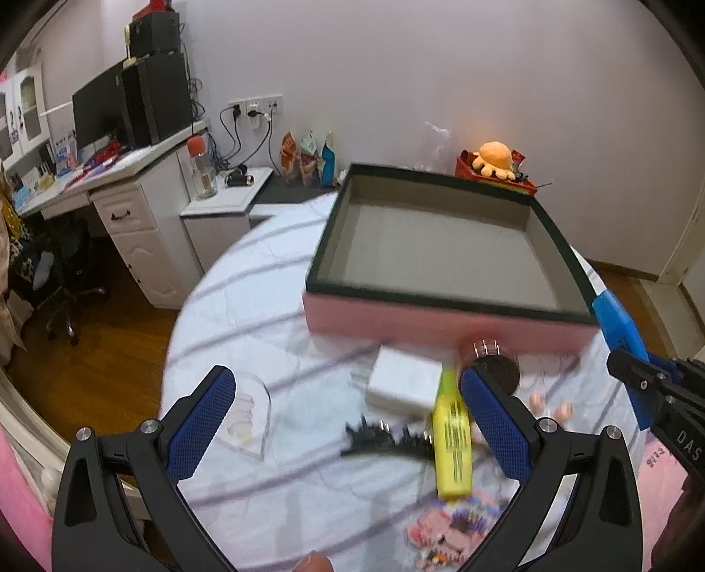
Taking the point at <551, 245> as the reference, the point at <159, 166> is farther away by 442 mm.
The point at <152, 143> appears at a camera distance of 717 mm.
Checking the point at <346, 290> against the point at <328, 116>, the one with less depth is the point at <346, 290>.
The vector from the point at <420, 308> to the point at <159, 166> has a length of 1010 mm.
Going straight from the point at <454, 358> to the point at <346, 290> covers 111 mm.
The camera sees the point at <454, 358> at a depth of 218 mm.
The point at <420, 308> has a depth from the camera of 195 mm.
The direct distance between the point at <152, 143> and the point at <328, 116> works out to 729 mm.
